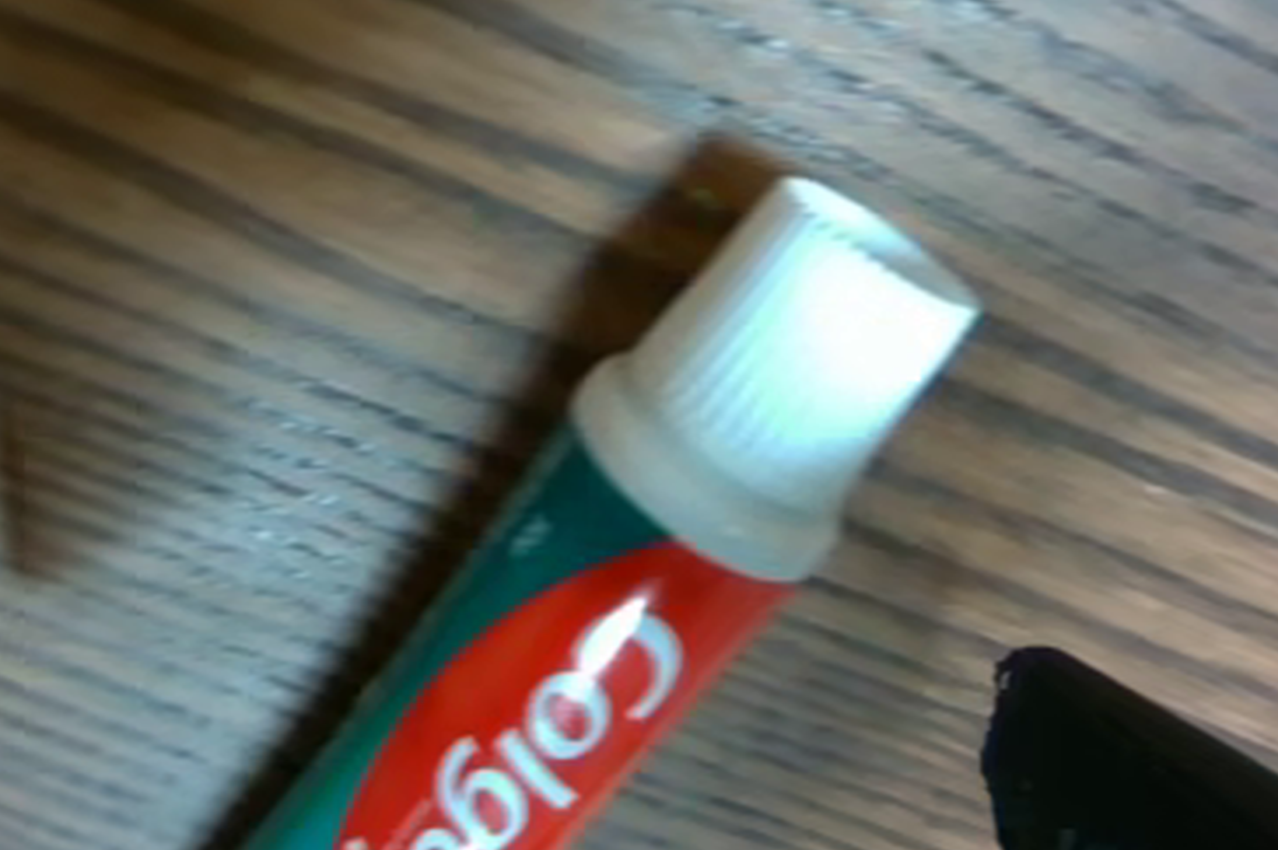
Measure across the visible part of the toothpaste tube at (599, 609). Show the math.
Real span: about 1.9 cm
Edge pixels: (495, 532), (703, 686)
Span in the image = sqrt((703 - 495)^2 + (686 - 532)^2) = 259 px
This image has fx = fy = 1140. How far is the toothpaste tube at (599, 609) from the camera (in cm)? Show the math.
Distance = focal length * real span / span in the image = 1140 * 1.9 / 259 = 8.4 cm
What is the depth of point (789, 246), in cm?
7.4
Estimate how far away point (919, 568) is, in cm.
10.3
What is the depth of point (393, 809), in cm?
9.2
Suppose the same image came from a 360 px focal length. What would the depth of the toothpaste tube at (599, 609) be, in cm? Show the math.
Distance = focal length * real span / span in the image = 360 * 1.9 / 259 = 2.6 cm
